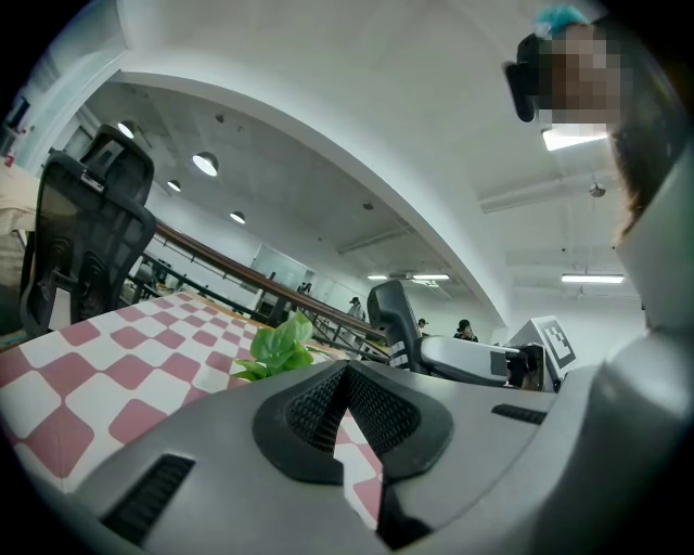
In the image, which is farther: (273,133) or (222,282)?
(222,282)

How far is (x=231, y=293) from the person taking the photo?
508.4 centimetres

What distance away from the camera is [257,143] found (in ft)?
7.780

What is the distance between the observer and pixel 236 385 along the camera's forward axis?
292 millimetres

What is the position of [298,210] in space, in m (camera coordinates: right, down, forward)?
(-1.287, -1.901, 4.276)

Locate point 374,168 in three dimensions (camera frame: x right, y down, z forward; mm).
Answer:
(256, -952, 1241)

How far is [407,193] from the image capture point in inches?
55.32

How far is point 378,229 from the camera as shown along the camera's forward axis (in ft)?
12.535

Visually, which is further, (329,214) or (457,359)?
(329,214)

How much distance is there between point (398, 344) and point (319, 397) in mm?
89

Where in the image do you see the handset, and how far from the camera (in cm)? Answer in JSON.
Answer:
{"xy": [393, 317], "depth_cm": 14.8}

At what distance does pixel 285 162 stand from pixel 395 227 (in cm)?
269.5

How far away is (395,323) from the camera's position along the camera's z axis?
0.482 feet

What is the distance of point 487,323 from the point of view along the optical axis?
132.99 inches

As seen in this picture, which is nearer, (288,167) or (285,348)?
(285,348)

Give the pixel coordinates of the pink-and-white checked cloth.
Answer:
(119, 374)

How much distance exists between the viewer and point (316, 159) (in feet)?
8.306

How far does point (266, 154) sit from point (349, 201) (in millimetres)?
1985

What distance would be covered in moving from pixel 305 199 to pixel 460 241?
3.465 meters
